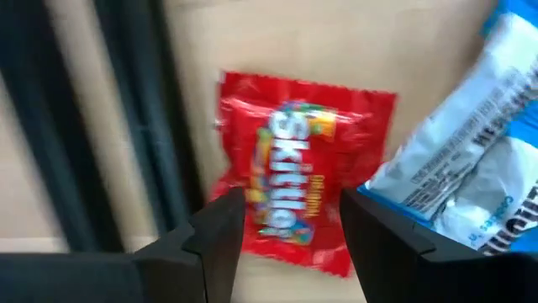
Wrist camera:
> In the camera view, does sliding the red packet at (299, 198) away from the blue-and-white packet at (468, 167) mean moving it right or left?
Left.
> Which would a vertical shutter slit moving right-to-left across the frame expose first, the red packet at (299, 198) or the blue-and-white packet at (468, 167)?
The blue-and-white packet.
